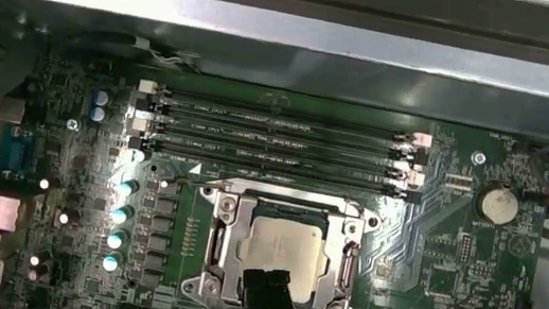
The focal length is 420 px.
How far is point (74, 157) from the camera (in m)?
0.24
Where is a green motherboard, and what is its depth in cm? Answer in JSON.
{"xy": [125, 147], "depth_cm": 23.7}
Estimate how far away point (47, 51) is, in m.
0.24
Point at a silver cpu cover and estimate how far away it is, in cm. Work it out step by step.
Location: (268, 226)
Edges: (208, 241), (355, 267)
Size in pixels = sqrt((355 - 208)^2 + (267 - 241)^2) = 149 px
Real size ≈ 8.2 cm
Distance = focal length * real size / size in pixels = 420 * 8.2 / 149 = 23.1 cm
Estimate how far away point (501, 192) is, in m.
0.23
